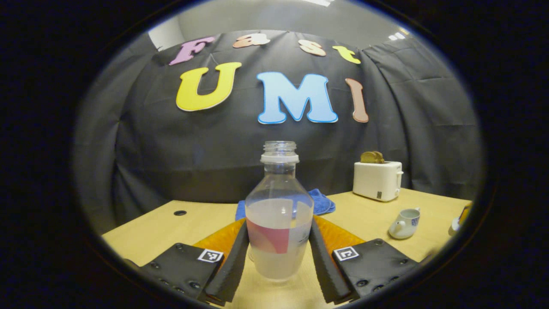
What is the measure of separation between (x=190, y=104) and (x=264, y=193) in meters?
0.67

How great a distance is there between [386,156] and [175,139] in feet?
3.93

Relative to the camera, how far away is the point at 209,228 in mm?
337

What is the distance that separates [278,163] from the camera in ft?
0.34

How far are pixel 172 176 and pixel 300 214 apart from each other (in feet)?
2.19

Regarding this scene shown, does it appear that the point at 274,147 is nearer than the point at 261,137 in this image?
Yes

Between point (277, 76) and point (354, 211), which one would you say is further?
point (277, 76)

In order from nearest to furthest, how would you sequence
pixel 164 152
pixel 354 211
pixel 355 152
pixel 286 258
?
pixel 286 258 → pixel 354 211 → pixel 164 152 → pixel 355 152

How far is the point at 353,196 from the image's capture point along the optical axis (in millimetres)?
536

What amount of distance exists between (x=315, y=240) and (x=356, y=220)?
0.35 metres

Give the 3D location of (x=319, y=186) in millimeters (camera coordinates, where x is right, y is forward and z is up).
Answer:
(203, 595, -150)

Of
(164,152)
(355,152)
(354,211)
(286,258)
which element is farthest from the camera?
(355,152)

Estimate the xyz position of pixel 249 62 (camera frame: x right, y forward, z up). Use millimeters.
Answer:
(-138, 559, 582)

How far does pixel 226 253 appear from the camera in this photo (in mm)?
68

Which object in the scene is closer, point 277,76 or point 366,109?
point 277,76

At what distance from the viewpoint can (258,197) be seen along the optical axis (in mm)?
101

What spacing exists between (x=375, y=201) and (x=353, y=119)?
48.6 centimetres

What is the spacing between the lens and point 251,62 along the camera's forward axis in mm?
561

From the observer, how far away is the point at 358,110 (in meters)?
0.63

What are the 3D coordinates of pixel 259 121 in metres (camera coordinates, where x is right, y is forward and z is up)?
(-0.067, 0.556, 0.171)

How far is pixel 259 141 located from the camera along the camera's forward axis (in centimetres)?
55.9

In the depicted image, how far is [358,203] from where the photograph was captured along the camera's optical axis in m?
0.44

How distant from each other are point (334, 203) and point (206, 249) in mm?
497
